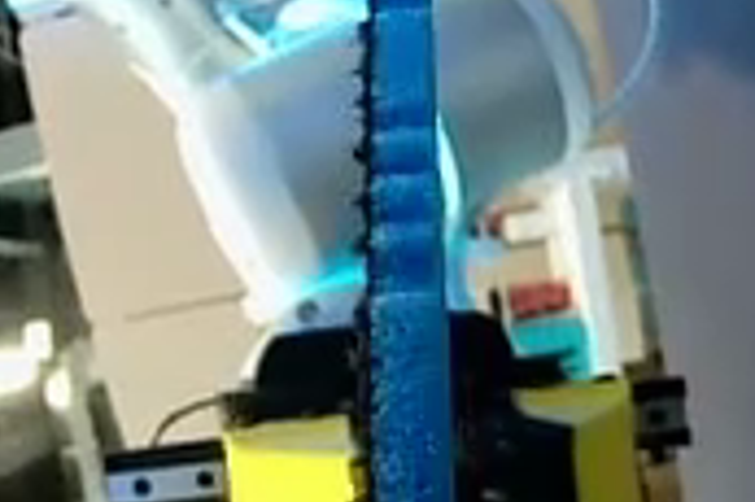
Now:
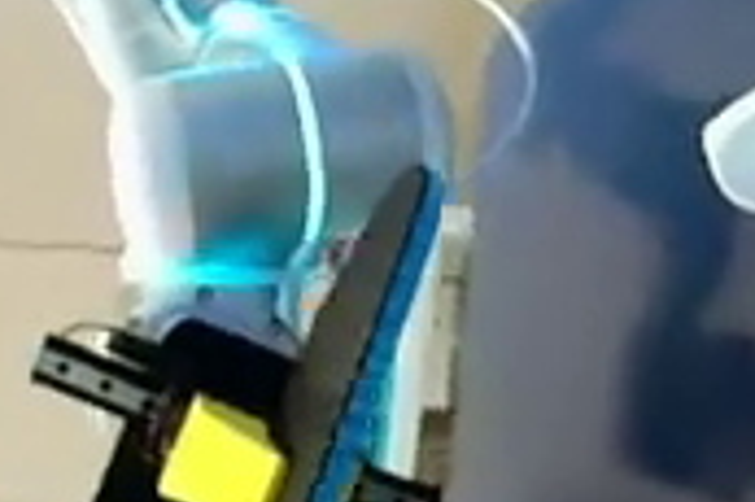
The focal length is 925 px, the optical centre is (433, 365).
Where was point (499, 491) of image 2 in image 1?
[736, 418]
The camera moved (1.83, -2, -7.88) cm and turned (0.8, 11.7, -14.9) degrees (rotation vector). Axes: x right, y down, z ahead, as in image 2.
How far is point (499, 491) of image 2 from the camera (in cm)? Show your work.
Match in image 1: (736, 418)
Lens distortion: too large to triangulate
Depth: about 95.9 cm
